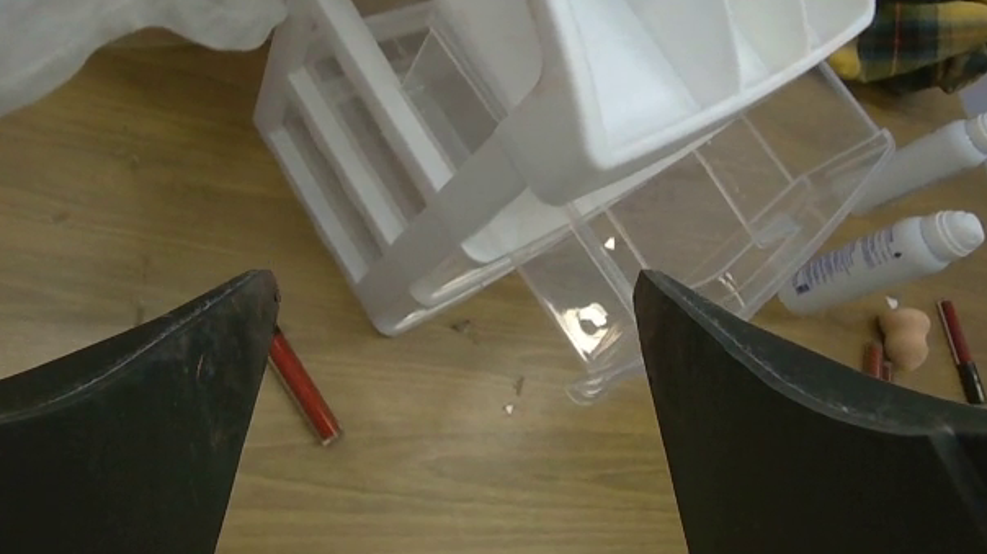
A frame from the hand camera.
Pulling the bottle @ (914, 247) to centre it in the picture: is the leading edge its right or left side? left
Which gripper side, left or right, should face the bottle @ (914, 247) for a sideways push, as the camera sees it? right
